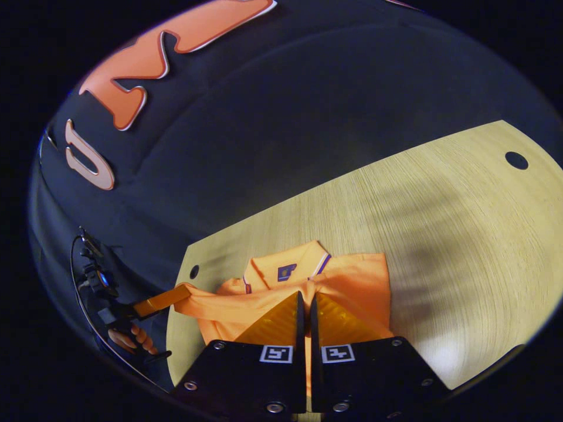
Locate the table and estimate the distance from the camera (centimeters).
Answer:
[453, 234], 16.1 centimeters

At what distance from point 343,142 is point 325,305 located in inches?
10.91

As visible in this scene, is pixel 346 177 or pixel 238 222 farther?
pixel 238 222

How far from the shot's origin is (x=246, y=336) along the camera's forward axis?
80mm

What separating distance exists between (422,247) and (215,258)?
466 millimetres

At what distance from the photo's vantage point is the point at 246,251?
0.41 meters

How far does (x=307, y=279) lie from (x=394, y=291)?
0.12 meters

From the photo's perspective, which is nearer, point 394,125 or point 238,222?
point 394,125

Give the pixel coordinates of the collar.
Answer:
(285, 269)

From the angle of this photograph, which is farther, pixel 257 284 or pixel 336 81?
pixel 257 284

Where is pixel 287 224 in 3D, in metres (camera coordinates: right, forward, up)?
(0.011, 0.381, -0.030)

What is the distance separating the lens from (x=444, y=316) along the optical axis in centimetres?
11.1

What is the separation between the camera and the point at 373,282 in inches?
7.46

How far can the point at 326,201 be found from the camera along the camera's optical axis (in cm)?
34.9

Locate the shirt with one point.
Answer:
[359,281]

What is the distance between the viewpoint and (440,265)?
0.500 ft

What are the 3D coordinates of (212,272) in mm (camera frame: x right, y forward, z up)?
(-183, 443, -177)

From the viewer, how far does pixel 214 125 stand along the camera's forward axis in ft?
0.84

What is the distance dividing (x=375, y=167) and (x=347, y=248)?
19.1 cm

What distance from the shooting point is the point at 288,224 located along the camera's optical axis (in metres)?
0.38
